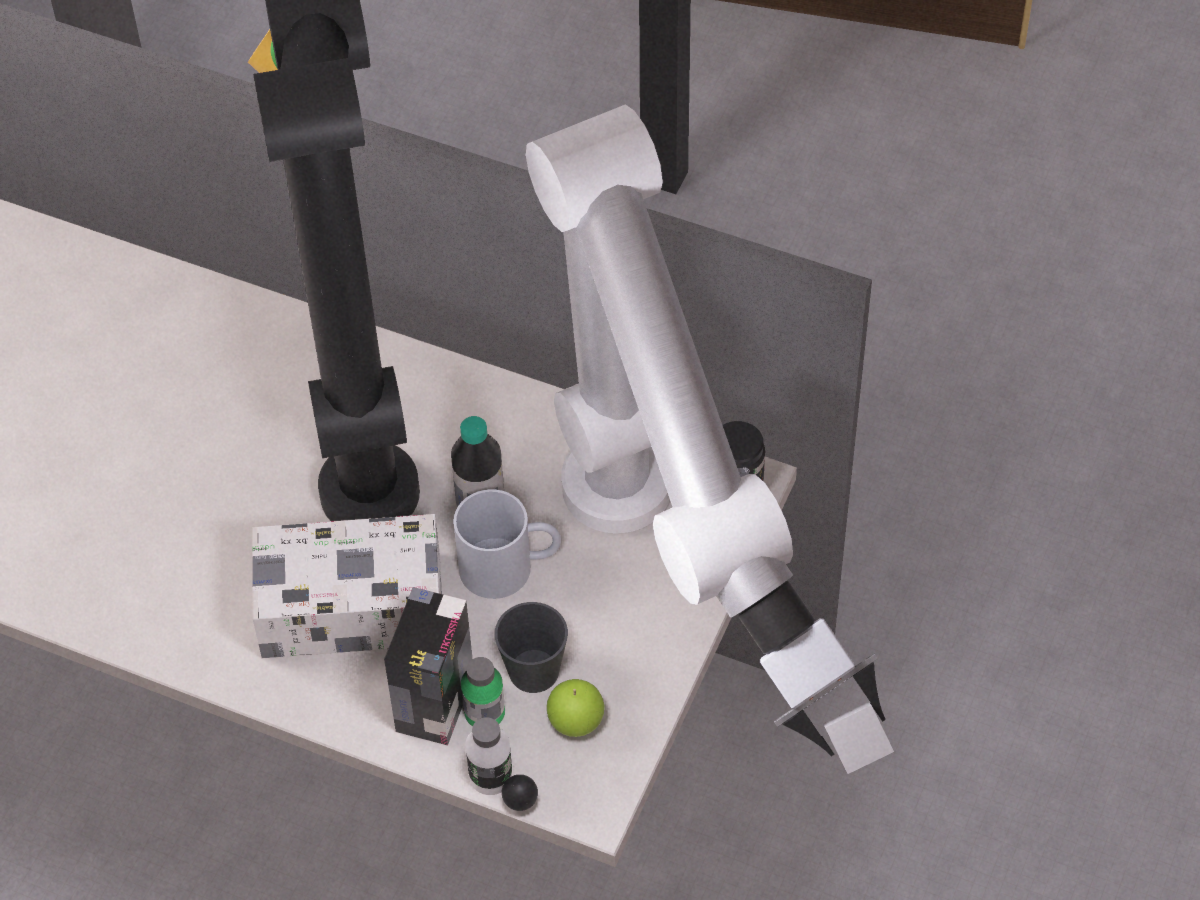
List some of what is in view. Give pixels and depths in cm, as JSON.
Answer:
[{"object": "box", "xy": [428, 665], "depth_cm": 289.2}]

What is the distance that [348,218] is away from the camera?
2814 millimetres

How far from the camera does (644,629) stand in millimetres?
3101

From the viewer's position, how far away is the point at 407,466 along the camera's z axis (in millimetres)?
3193

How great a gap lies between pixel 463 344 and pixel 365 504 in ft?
1.83

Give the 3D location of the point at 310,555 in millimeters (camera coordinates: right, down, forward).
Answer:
(-326, 119, 3064)

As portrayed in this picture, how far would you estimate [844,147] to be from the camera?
4.62 meters

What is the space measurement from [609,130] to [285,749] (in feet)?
4.95

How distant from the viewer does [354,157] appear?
11.286 feet

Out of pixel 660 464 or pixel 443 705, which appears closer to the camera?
pixel 660 464

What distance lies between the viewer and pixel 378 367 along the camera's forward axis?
9.858 ft

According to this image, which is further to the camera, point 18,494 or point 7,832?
point 7,832

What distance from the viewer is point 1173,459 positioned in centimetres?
423.8

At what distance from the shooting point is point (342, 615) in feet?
9.93

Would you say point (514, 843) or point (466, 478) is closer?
point (466, 478)

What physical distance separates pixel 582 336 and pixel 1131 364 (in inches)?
64.72

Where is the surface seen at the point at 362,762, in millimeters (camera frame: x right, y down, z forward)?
(-263, 346, 3017)

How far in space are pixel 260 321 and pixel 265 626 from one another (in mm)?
489
